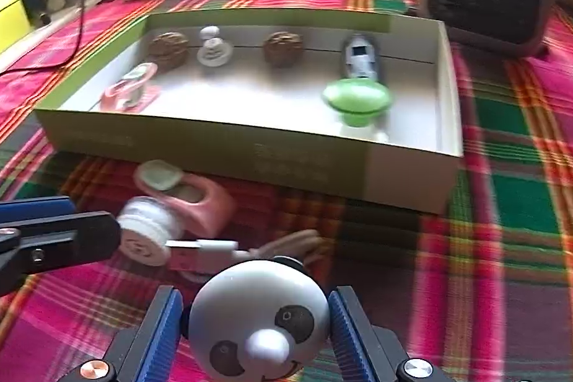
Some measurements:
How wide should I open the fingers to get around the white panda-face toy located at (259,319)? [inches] about 1.7 in
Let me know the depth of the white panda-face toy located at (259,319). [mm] about 106 mm
